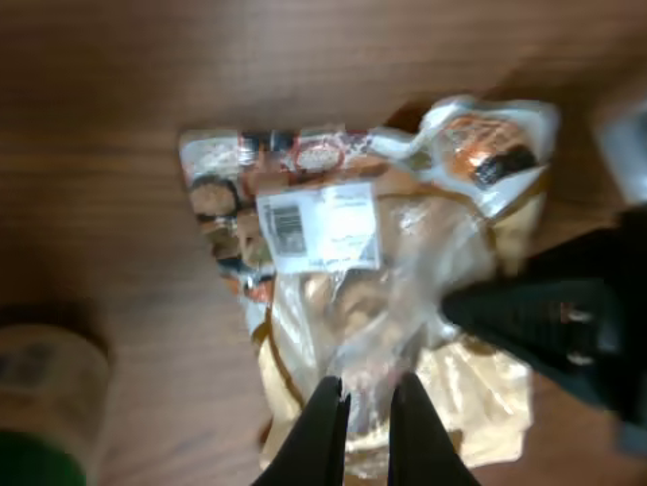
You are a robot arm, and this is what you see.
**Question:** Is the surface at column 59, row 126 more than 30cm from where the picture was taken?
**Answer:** no

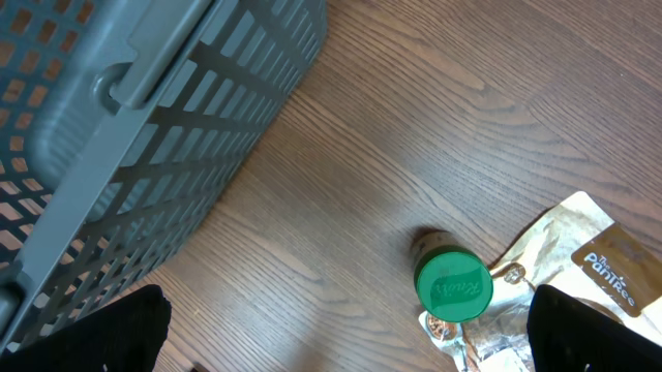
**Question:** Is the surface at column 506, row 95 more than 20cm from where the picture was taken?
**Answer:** yes

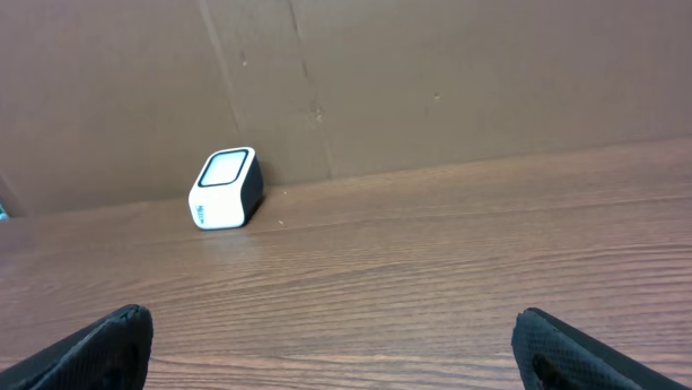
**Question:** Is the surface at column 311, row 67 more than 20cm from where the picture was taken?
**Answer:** yes

